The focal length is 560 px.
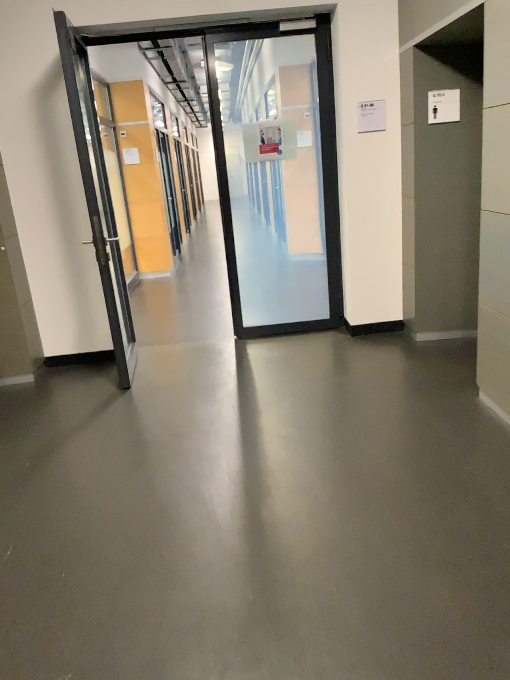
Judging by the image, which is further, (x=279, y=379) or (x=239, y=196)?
(x=239, y=196)

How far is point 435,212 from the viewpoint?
408 centimetres

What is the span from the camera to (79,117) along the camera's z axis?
3.85 metres

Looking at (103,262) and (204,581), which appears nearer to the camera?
(204,581)

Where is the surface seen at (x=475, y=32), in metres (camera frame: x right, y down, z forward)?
(1.28, -1.74, 3.25)

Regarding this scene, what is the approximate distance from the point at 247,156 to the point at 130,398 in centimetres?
213

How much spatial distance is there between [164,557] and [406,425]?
60.0 inches

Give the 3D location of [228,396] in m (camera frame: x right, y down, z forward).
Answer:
(-0.17, 0.42, 3.71)

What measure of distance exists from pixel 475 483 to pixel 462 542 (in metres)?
0.42

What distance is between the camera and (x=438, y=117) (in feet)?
12.7

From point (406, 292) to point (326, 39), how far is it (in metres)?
1.97

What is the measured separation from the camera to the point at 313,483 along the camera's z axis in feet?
8.57

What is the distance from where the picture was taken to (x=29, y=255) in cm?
432

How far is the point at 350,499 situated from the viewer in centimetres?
246

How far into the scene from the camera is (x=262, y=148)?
4461mm

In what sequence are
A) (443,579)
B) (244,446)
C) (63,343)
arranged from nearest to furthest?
(443,579), (244,446), (63,343)

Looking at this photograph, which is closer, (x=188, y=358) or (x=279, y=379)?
(x=279, y=379)

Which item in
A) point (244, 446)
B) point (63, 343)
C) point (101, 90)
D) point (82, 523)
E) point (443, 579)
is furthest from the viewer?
point (63, 343)

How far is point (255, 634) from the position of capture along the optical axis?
5.95 ft

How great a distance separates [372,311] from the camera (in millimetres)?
4715

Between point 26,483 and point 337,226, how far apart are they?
2913 mm

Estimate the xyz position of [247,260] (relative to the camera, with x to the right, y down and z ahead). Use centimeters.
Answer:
(-6, -63, 490)

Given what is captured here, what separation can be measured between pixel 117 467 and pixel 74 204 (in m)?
2.22
